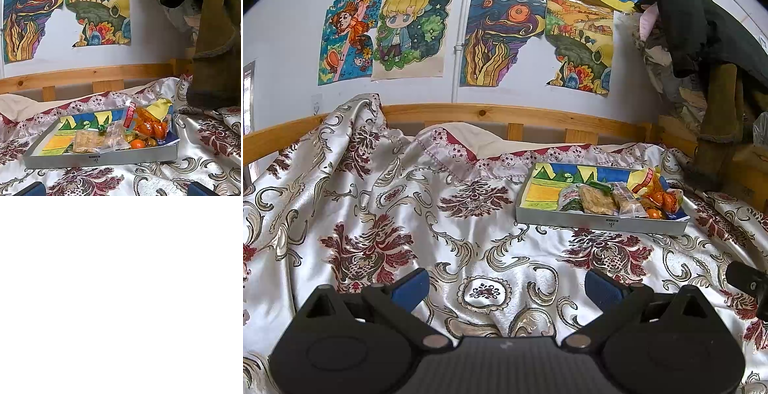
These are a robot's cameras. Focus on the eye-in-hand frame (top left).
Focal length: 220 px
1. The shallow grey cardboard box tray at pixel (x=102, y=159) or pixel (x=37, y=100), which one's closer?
The shallow grey cardboard box tray at pixel (x=102, y=159)
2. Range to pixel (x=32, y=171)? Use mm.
458 millimeters
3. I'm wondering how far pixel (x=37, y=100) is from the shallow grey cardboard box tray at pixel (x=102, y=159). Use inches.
18.4 inches
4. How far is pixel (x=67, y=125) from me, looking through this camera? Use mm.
678 millimeters
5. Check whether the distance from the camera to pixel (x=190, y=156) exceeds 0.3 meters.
Yes
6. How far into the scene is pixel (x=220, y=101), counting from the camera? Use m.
0.492 meters
